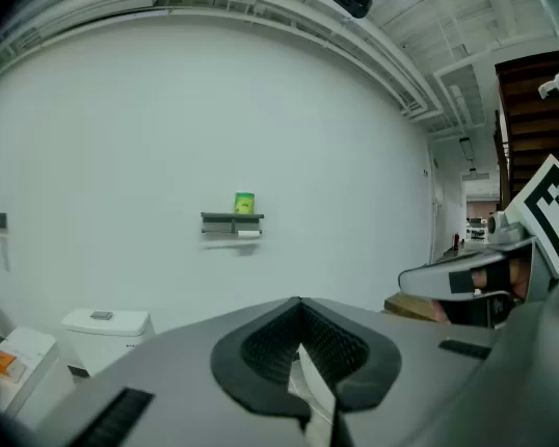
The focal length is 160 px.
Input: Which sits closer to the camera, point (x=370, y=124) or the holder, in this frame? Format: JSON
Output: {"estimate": "holder"}
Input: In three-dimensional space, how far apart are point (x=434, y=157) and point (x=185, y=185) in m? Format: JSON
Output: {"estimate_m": 3.396}
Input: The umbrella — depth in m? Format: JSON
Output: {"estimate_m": null}
